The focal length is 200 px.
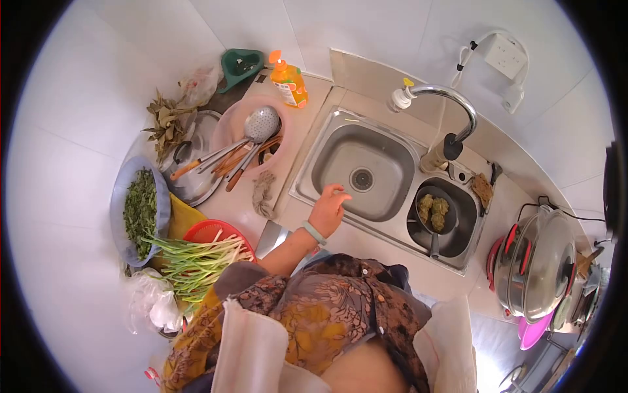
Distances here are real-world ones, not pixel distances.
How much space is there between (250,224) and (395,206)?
1.902 ft

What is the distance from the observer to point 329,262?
0.470 metres

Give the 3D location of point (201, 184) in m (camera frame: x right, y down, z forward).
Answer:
(-0.451, -0.029, 0.732)

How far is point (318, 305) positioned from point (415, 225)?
23.84 inches

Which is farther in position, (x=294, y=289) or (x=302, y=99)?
(x=302, y=99)

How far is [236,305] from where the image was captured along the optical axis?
0.494 feet

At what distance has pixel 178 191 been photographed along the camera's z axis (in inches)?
28.39

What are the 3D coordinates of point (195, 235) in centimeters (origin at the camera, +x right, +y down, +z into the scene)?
(-44.0, 16.6, 65.8)

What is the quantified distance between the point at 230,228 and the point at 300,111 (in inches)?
20.21

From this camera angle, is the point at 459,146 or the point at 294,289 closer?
the point at 294,289

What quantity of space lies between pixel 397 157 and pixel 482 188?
0.378m

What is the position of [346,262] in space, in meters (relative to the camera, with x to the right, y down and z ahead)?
(0.077, 0.158, 0.430)

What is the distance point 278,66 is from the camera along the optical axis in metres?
0.511

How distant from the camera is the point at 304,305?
0.742ft

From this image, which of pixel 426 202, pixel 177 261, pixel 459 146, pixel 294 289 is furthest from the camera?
pixel 426 202

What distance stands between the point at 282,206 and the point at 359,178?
1.121 feet

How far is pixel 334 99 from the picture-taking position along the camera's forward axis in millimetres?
710

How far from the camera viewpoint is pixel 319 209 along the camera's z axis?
443 mm

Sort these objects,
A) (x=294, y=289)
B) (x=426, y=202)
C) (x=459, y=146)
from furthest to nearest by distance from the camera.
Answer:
(x=426, y=202)
(x=459, y=146)
(x=294, y=289)

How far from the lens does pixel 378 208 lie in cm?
75.9

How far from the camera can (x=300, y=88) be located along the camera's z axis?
1.981ft

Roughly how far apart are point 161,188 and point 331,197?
2.088 feet
